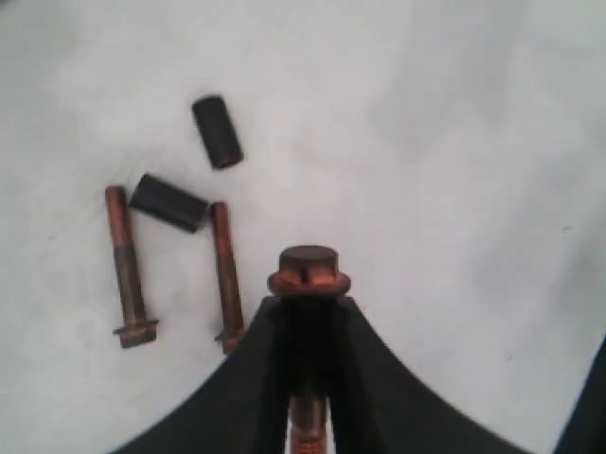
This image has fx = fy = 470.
Comparing the point at x=454, y=319 and the point at x=329, y=337, the more distant object is the point at x=454, y=319.
The point at x=80, y=93 and the point at x=362, y=392 sit about 19.2 centimetres from each other.
In the real scene, the point at x=62, y=238 and the point at x=33, y=375 are separated by 5.7 centimetres, point to point.
Taking depth into account, the point at x=454, y=319 and the point at x=329, y=337 are 18.0 centimetres apart.
In camera coordinates, the point at x=62, y=238 has a depth of 20.2 centimetres.
The camera depth at the point at x=362, y=392 is 7.4 centimetres.
